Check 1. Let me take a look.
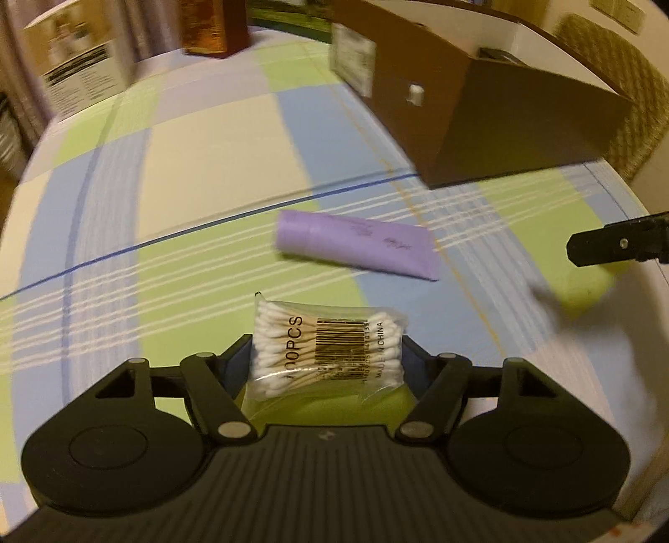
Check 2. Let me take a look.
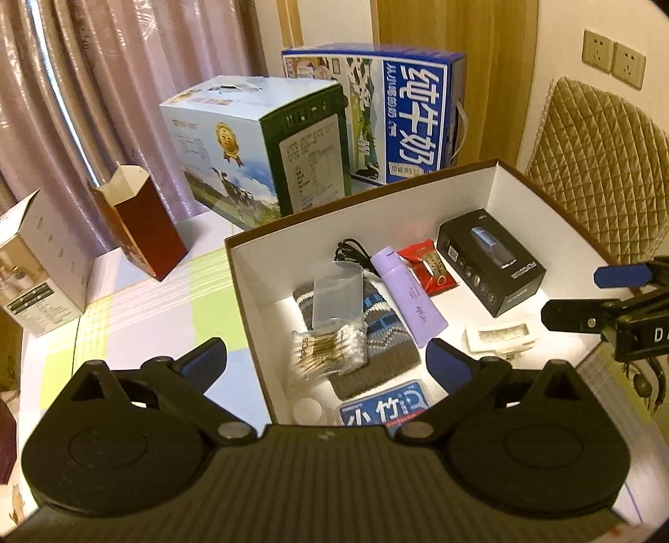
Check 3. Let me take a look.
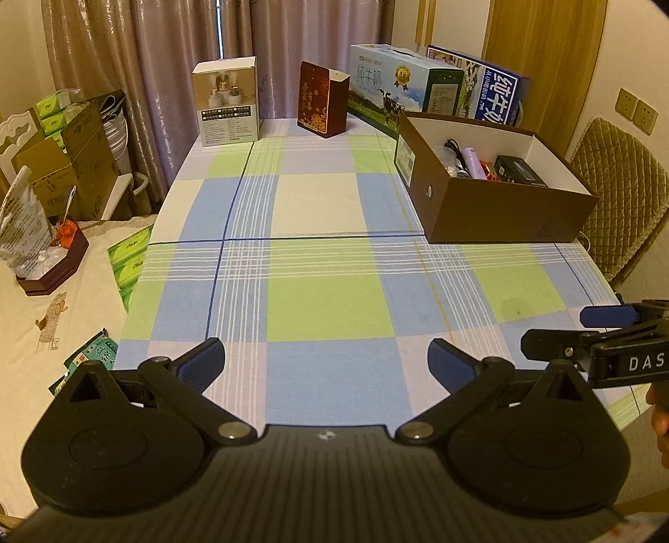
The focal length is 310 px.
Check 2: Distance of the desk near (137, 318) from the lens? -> 0.376 m
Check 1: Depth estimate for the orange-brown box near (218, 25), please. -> 0.331 m
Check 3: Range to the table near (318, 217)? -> 0.494 m
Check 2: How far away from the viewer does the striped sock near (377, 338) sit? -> 0.299 m
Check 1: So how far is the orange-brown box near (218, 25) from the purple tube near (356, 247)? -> 0.404 m
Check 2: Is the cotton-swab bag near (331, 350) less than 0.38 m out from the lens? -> Yes
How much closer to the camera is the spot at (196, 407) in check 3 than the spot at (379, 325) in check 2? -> 0.240 m
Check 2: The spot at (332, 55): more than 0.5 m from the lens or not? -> No
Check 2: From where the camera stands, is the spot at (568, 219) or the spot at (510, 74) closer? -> The spot at (568, 219)
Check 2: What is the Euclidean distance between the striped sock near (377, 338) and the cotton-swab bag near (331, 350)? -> 0.051 m
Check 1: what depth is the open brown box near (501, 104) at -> 0.180 m
